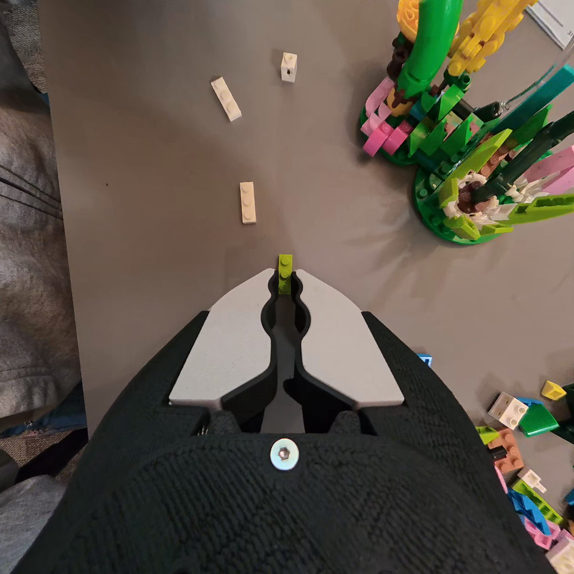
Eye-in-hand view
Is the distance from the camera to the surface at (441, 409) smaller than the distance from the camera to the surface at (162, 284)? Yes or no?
yes

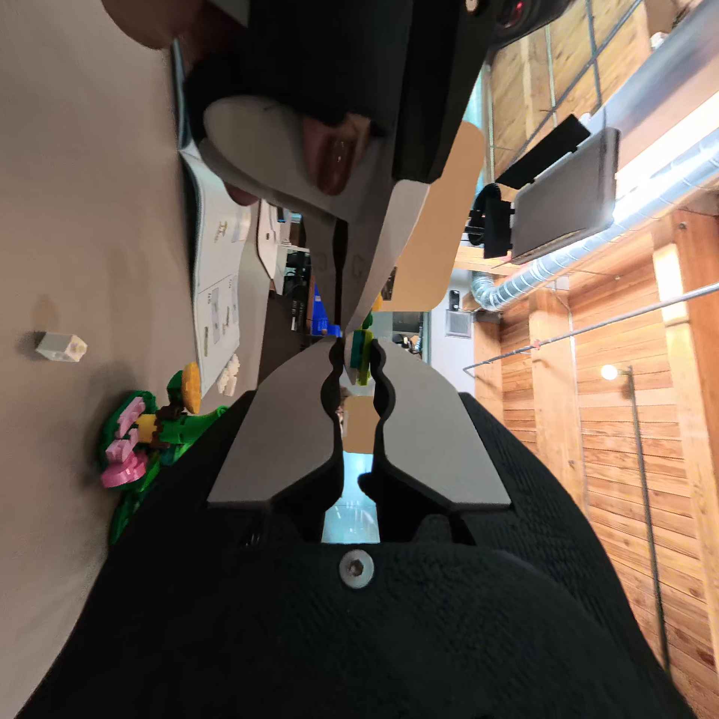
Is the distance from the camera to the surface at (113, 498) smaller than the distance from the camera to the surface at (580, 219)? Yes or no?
yes

